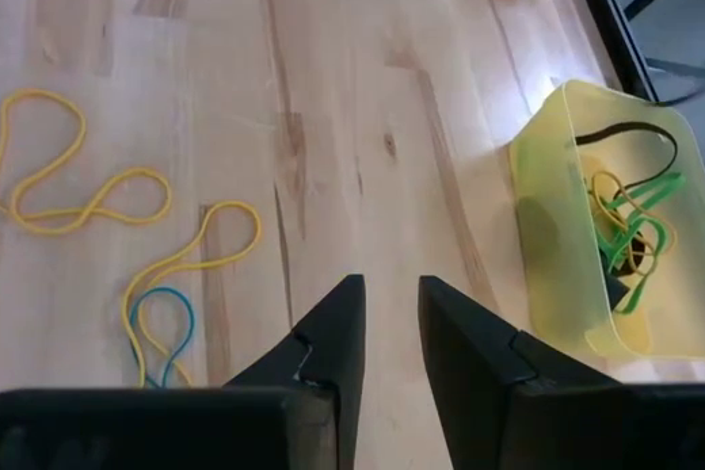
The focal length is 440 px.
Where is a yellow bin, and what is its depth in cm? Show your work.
Position in the image: (692, 321)
Edge pixels: (613, 92), (649, 355)
Size in the image = √((649 - 613)² + (355 - 92)²) = 265 px
Actual size ≈ 18.8 cm
Depth = focal length · actual size / size in the image = 440 · 18.8 / 265 = 31.2 cm
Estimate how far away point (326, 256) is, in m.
0.26
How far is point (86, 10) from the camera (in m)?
0.26
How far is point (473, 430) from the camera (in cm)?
7.2
